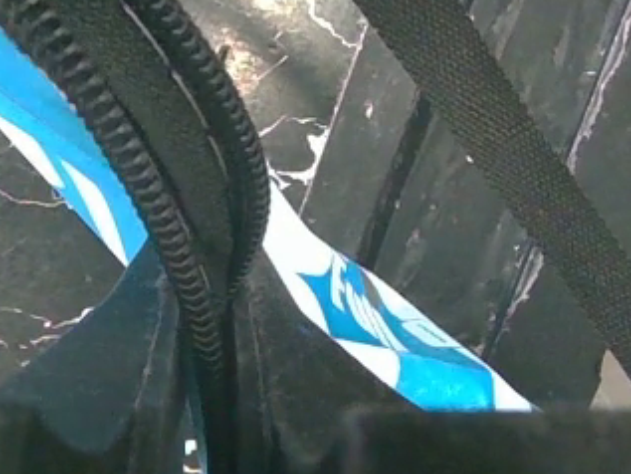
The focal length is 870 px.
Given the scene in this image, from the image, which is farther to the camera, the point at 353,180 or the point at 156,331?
the point at 353,180

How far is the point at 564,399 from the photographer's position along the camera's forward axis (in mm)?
390

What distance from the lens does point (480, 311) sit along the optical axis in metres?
0.369

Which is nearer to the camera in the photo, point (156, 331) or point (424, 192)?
point (156, 331)

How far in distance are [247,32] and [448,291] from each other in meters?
0.136

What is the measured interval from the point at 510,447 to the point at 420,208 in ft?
1.041

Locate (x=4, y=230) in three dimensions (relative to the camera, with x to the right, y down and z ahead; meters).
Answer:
(-0.111, -0.002, 0.300)

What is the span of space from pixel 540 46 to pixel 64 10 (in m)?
0.287

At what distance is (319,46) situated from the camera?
31.5cm

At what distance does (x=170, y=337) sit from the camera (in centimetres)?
9.9

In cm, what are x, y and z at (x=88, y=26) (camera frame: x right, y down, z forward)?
(-2.4, -2.2, 8.6)

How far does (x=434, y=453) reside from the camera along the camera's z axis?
3.5 centimetres

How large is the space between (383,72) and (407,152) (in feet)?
0.110

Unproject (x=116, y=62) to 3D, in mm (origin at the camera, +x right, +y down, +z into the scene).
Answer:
(-21, -19, 89)

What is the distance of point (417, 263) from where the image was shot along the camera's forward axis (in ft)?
1.169

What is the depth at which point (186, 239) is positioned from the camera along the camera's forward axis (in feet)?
0.326

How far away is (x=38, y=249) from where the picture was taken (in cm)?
30.5

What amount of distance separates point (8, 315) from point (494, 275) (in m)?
0.193

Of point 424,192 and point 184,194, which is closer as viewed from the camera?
point 184,194

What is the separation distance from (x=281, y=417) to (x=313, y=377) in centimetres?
1.2

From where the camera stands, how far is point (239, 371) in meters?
0.094
